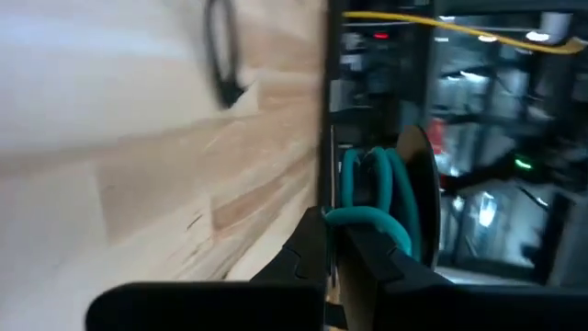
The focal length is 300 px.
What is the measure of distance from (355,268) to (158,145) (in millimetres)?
135

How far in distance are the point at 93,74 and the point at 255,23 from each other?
170mm

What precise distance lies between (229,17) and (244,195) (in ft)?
0.486

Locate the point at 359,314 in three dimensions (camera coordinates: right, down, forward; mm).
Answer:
(15, 34, 69)

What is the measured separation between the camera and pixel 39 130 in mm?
107

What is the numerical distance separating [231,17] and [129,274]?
0.186 meters

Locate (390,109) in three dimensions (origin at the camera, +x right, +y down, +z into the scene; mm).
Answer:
(146, -91, 459)

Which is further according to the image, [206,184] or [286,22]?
[286,22]

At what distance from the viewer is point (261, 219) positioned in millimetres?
318

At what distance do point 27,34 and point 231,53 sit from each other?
0.141m

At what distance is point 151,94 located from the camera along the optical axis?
156 millimetres

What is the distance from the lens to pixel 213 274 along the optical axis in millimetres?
235

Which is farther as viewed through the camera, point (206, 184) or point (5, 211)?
point (206, 184)

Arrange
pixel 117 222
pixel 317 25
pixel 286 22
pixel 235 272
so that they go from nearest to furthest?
pixel 117 222, pixel 235 272, pixel 286 22, pixel 317 25

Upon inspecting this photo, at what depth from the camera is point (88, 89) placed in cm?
12.3

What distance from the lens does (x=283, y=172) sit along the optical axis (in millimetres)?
372

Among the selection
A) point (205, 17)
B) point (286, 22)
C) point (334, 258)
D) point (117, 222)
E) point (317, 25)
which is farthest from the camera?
point (317, 25)

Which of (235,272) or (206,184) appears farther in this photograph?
(235,272)

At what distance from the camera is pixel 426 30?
0.801 m

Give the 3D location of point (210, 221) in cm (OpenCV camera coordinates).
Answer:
(-6.5, 4.0, 22.4)

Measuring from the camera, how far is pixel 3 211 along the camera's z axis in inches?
3.91

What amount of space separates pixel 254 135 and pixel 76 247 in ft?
0.586

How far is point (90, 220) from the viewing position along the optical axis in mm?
130
